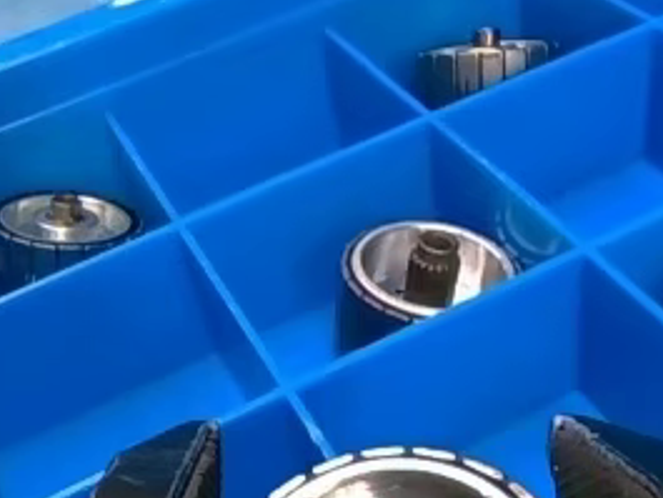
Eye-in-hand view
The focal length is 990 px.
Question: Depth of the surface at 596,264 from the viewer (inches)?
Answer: 6.4 in

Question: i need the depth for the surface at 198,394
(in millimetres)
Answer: 193 mm

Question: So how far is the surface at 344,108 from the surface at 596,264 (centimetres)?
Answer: 8.8 cm

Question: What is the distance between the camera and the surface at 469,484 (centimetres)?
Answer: 9.3 cm

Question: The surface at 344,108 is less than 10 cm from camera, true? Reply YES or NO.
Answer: NO

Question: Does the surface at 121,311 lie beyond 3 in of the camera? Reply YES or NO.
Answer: YES

